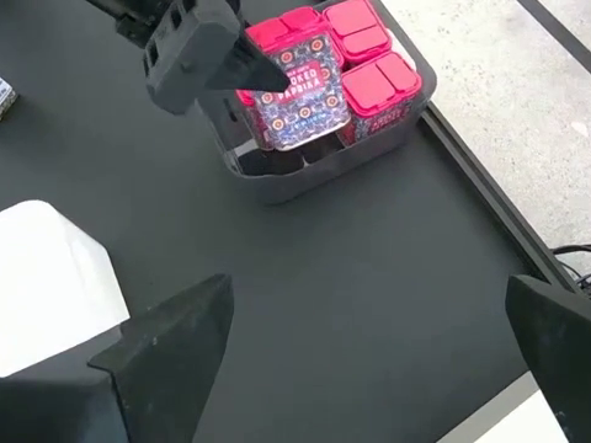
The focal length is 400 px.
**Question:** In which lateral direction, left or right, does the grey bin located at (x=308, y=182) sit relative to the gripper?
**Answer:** left

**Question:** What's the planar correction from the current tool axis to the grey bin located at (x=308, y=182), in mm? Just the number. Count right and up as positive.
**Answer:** (-36, -41)

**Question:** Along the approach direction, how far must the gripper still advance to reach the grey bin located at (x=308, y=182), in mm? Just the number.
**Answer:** 271

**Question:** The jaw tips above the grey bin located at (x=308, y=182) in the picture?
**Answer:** no

